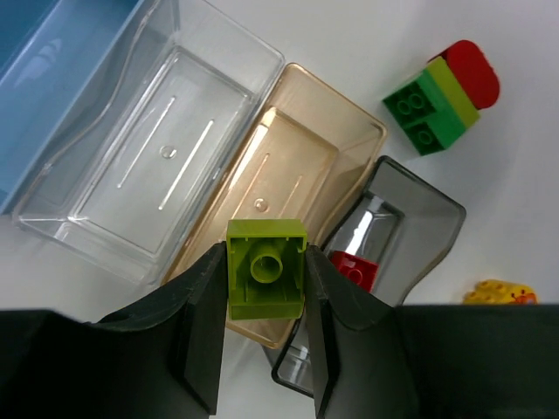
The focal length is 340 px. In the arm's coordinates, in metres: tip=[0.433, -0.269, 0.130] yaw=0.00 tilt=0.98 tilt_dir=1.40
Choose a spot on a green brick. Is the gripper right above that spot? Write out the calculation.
Green brick: pixel (265, 248)
Going straight down, the gripper lands at: (267, 252)
Error right in the picture ≈ -0.002 m
Error up in the picture ≈ 0.002 m
Picture right, in the arm's axes = (cos(yaw), sin(yaw)) = (cos(0.00), sin(0.00)) = (1.000, 0.000)
Picture up, in the arm's axes = (-sin(yaw), cos(yaw)) = (0.000, 1.000)
Move = error right × picture right + error up × picture up = -0.002 × (1.000, 0.000) + 0.002 × (0.000, 1.000) = (-0.002, 0.002) m
Goal = tip + move = (0.433, -0.269) + (-0.002, 0.002) = (0.431, -0.267) m
Length of the move = √((-0.002)² + 0.002²) = 0.003 m
Lined up (within 0.02 m)? 0.003 < 0.02, so yes
